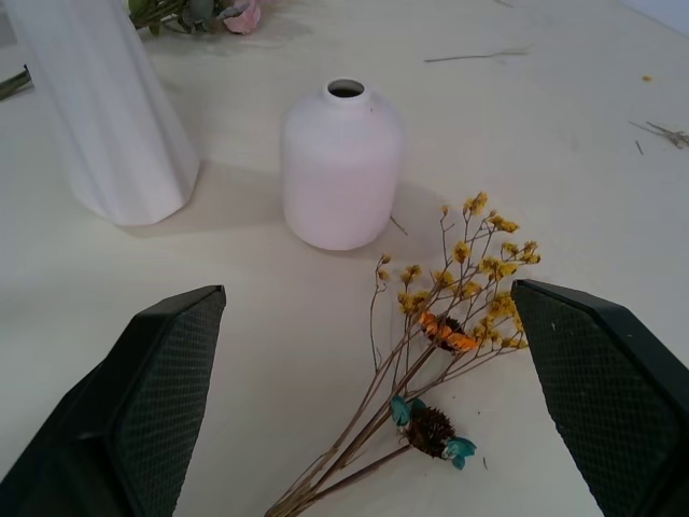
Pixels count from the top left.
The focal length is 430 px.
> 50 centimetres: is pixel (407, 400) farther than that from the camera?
no
